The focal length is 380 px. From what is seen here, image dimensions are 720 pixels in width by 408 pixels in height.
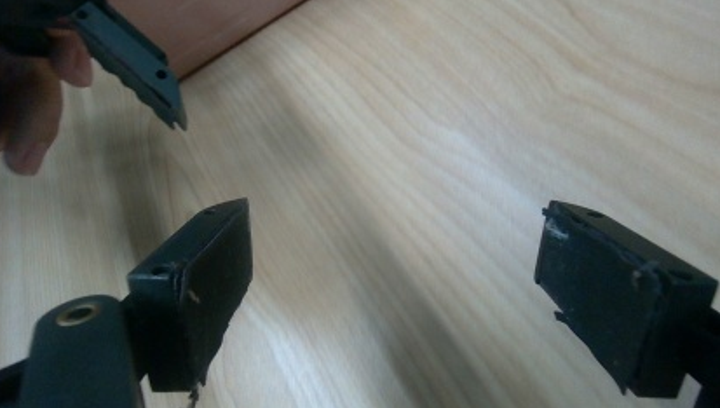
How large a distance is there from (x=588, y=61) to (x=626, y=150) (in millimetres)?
51

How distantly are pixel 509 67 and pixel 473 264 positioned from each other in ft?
0.341

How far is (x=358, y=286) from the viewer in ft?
0.504

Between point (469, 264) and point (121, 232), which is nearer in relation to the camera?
point (469, 264)

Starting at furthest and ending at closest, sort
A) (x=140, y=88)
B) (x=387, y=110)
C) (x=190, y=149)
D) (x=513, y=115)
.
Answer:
1. (x=190, y=149)
2. (x=387, y=110)
3. (x=513, y=115)
4. (x=140, y=88)

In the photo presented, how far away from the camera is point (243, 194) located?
19.2cm

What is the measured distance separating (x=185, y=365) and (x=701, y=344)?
8.4 cm

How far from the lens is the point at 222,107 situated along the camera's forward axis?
0.229 m

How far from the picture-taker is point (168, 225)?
0.641ft

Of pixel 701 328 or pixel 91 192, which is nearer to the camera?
pixel 701 328

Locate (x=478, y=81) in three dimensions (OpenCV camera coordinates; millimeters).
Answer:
(59, -61, 187)

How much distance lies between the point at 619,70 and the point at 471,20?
7.9 cm

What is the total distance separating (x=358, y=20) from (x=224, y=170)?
0.124 metres

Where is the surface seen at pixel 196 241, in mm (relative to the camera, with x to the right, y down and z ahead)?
(-31, 7, 71)

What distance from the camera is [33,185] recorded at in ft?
0.788

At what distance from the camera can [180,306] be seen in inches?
2.43

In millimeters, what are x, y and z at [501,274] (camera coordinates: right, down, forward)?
(53, 26, 142)

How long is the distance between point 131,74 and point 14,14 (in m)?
0.040

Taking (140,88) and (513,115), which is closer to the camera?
(140,88)

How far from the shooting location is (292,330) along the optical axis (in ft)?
0.499

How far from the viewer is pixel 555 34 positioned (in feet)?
0.623

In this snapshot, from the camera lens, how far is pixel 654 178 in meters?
0.144

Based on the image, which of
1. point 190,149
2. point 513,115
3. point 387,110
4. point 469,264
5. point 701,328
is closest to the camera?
point 701,328
